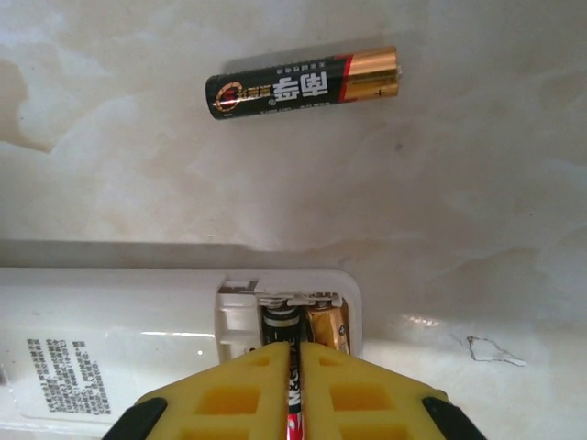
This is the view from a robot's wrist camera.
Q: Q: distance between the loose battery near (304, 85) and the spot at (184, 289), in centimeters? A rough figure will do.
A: 6 centimeters
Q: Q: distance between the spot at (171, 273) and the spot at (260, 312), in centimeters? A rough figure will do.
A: 3 centimeters
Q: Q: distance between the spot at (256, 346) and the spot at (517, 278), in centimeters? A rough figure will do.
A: 7 centimeters
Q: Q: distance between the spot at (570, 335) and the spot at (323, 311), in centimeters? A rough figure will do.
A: 6 centimeters
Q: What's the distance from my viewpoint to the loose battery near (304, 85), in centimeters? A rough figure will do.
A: 8 centimeters
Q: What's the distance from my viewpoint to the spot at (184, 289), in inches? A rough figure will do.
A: 4 inches
